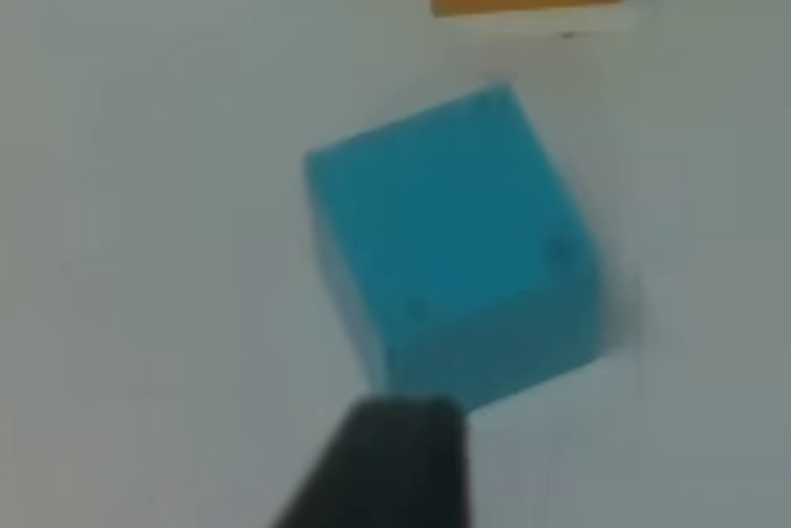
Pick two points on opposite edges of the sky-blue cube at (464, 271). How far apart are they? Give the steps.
Actual size ≈ 5.4 cm
Edge pixels: (404, 121), (513, 394)
Size in the image = sqrt((513 - 404)^2 + (394 - 121)^2) = 294 px
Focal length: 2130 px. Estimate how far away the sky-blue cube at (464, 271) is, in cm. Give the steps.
Distance from the camera = focal length * actual size / size in the image = 2130 * 5.4 / 294 = 39.1 cm
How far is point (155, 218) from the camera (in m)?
0.410
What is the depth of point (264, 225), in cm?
41.0
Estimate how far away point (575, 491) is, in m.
0.379
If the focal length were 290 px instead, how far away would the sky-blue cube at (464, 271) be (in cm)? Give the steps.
Distance from the camera = focal length * actual size / size in the image = 290 * 5.4 / 294 = 5.3 cm
